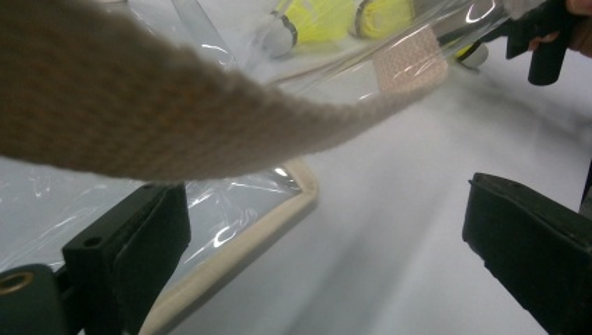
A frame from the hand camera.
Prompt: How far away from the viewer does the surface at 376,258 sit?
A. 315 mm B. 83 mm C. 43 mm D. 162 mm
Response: D.

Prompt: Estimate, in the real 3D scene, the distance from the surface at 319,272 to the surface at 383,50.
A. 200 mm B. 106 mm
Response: B.

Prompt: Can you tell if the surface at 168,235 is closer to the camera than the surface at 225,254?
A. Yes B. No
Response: A.

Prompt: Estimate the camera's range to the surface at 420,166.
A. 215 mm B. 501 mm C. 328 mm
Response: A.

